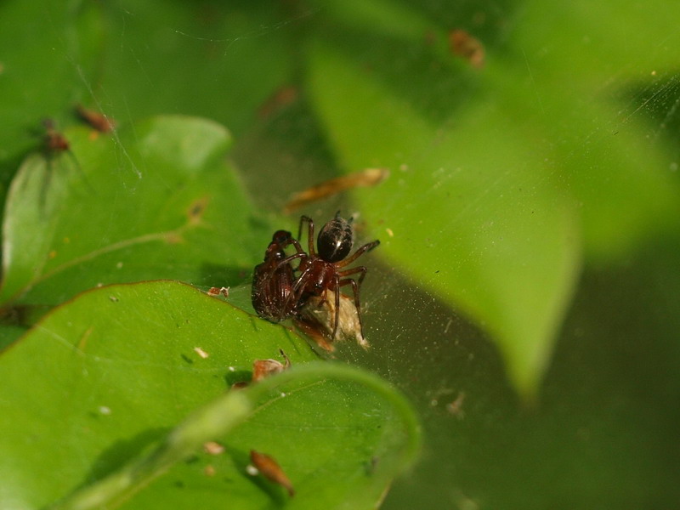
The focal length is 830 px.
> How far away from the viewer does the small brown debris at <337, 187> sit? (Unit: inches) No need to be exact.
The depth is 2 inches.
